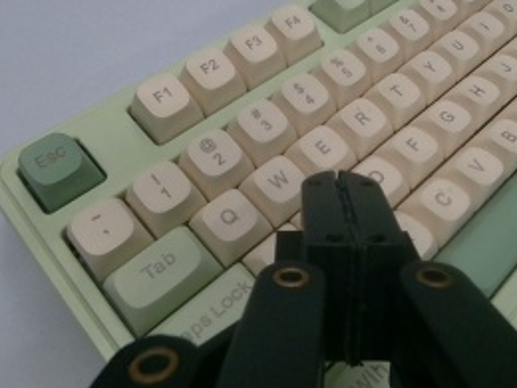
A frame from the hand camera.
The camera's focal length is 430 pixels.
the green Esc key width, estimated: 2 cm.
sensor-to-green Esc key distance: 12 cm.
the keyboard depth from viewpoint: 17 cm.
